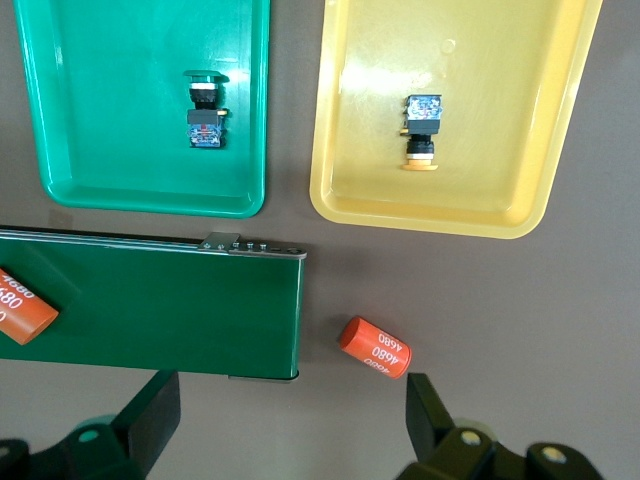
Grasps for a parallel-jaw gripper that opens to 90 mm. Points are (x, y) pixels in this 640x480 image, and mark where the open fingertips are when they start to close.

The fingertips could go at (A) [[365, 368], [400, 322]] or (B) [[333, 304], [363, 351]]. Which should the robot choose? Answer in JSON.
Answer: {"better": "A", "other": "finger_hits_object"}

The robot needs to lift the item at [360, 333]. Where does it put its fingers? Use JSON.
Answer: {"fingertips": [[351, 362], [384, 311]]}

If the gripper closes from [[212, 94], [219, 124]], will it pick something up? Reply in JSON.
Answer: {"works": false, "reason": "too_narrow"}

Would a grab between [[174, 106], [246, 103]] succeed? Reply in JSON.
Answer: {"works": true}

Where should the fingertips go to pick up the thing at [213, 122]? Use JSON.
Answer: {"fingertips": [[184, 111], [236, 106]]}

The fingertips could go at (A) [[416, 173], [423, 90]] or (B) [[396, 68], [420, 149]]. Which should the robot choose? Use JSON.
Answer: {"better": "A", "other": "finger_hits_object"}

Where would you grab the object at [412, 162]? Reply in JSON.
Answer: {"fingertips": [[390, 132], [443, 133]]}

